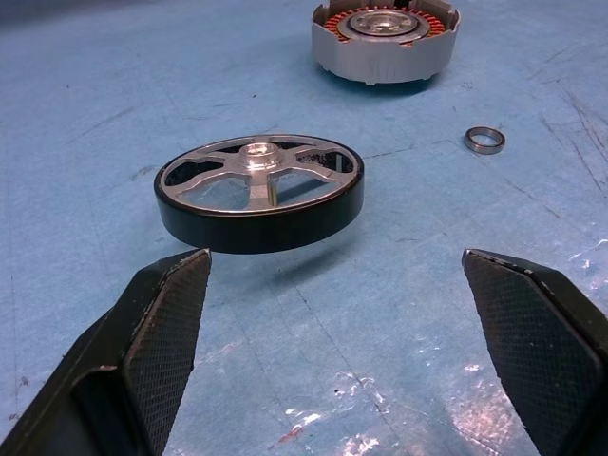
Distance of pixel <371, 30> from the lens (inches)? 9.4 in.
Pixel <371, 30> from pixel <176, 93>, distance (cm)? 14.0 cm.
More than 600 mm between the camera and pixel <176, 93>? No.
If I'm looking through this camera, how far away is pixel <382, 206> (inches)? 7.2 in.
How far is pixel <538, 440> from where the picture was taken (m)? 0.073 m.
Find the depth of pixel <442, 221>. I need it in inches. 6.9 in.
